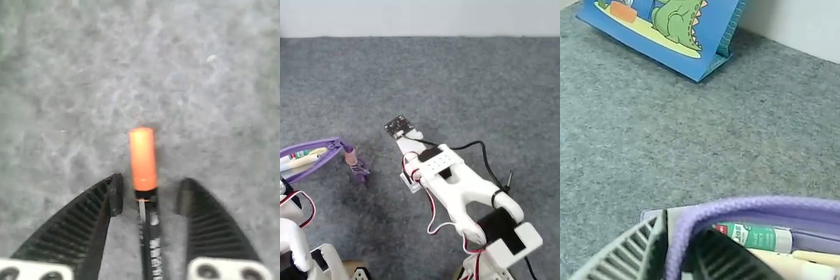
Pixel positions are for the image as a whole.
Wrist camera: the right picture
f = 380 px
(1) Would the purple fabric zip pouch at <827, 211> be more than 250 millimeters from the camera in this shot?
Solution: nope
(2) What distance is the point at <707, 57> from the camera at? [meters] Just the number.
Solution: 0.440
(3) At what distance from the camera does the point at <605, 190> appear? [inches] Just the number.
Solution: 13.2
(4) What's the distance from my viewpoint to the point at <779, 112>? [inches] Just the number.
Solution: 16.8
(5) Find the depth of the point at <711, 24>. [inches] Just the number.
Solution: 17.1
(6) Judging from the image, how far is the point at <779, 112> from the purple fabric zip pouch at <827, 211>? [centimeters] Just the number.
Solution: 29.7
